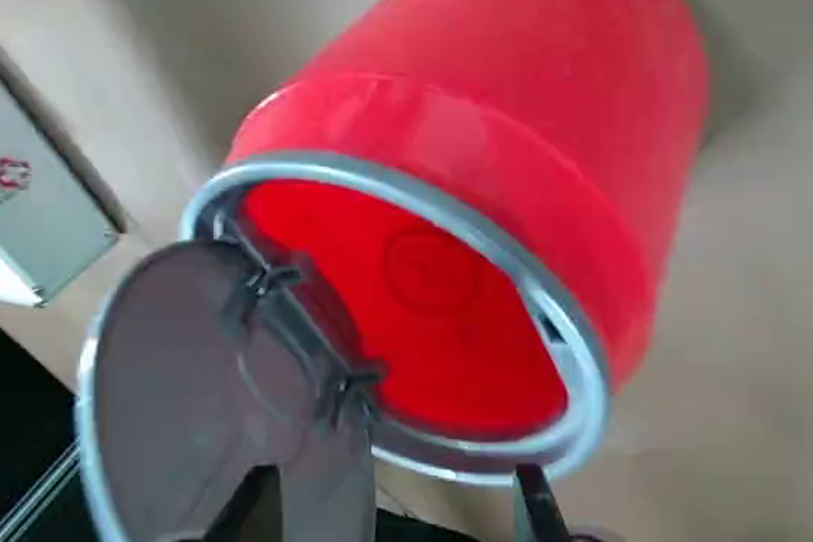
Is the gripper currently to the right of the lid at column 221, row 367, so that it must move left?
yes
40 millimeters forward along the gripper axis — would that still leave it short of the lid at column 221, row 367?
yes
